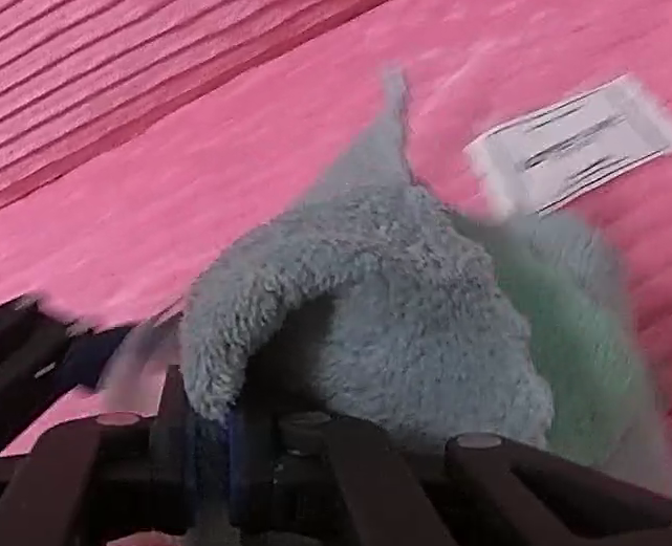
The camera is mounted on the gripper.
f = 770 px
the point at 195,140 behind the point at 585,19 (depth): 11.2 centimetres
additional distance the point at 139,274 beyond the point at 631,273: 15.1 centimetres
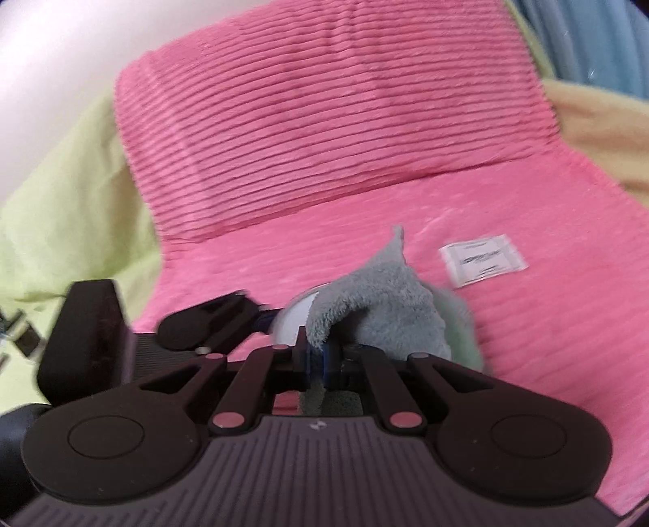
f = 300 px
the point at 192,239 behind the point at 201,77 (depth): 11.7 centimetres
additional distance the point at 124,110 beyond the point at 369,286: 34.3 centimetres
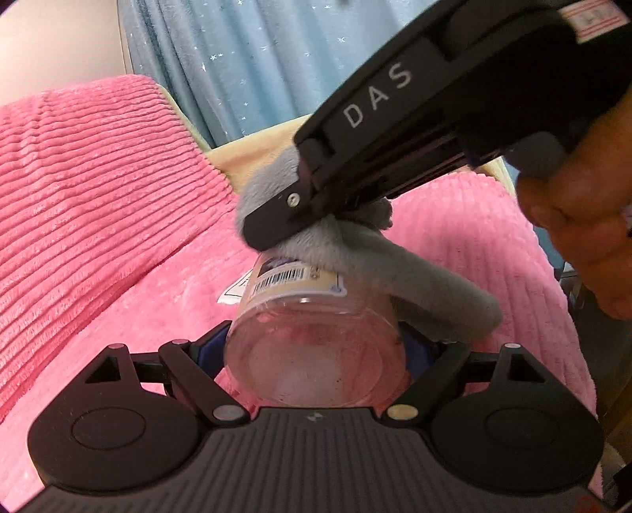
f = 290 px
the point at 330,239 behind the point at 200,491 (depth): 8.9 centimetres
additional distance the point at 494,180 beyond the point at 326,244: 28.9 centimetres
